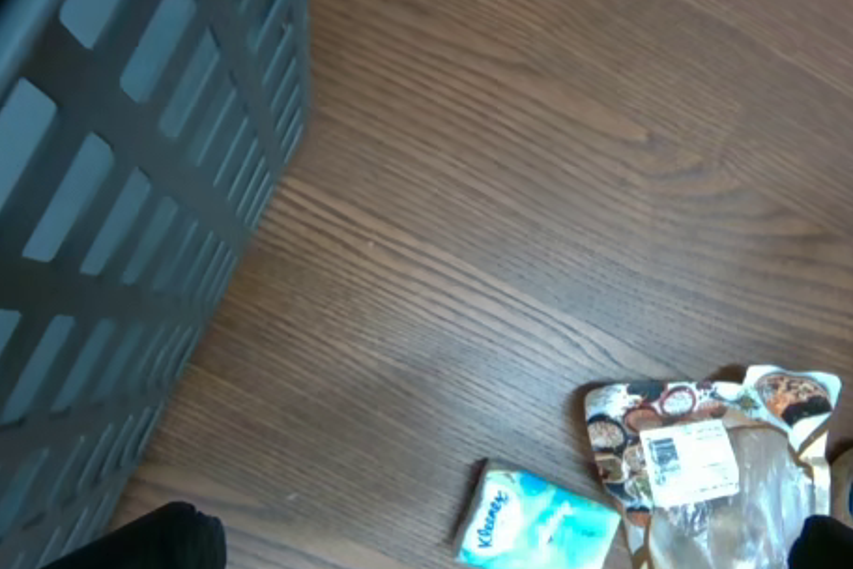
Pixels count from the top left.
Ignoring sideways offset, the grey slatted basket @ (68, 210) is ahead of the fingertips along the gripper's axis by 55 mm.
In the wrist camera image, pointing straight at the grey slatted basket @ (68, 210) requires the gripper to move up.
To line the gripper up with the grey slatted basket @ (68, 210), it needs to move 91 mm to the left.
